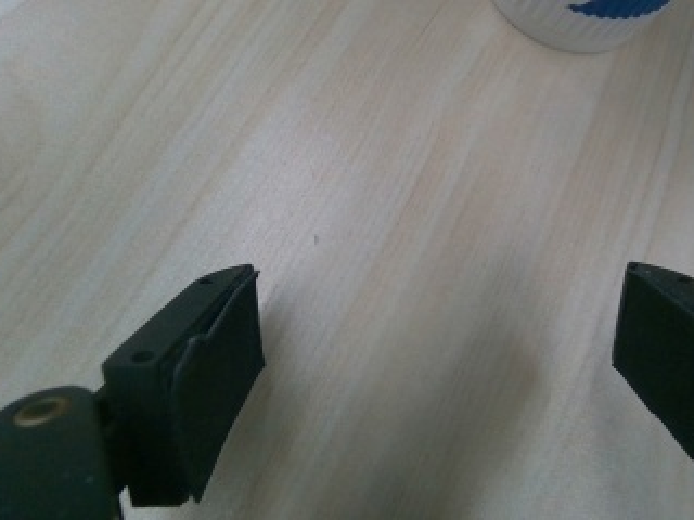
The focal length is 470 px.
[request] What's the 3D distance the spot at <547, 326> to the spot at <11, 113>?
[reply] 15 centimeters.
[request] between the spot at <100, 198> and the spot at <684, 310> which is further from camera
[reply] The spot at <100, 198>.
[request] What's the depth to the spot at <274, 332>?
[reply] 11 centimeters.
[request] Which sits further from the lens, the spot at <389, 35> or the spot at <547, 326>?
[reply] The spot at <389, 35>.
